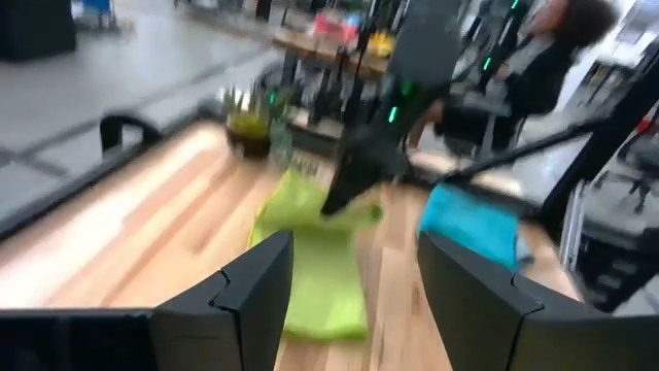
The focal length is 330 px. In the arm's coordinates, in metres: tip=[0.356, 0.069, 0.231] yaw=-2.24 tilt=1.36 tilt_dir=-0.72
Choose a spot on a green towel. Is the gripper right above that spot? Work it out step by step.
Green towel: at (325, 315)
Spot straight below the gripper: below the image
Offset right in the image ≈ 0.040 m
Offset up in the image ≈ 0.159 m
Image right, in the arm's axes = (cos(yaw), sin(yaw)) = (cos(-2.24), sin(-2.24)) = (-0.620, -0.784)
Image up, in the arm's axes = (-sin(yaw), cos(yaw)) = (0.784, -0.620)
Move = offset right · image right + offset up · image up = 0.040 · (-0.620, -0.784) + 0.159 · (0.784, -0.620) = (0.100, -0.130) m
Target = tip + move = (0.356, 0.069) + (0.100, -0.130) = (0.456, -0.061) m
Length of the move = √(0.100² + (-0.130)²) = 0.164 m
Lined up (within 0.02 m)? 0.164 ≥ 0.02, so no
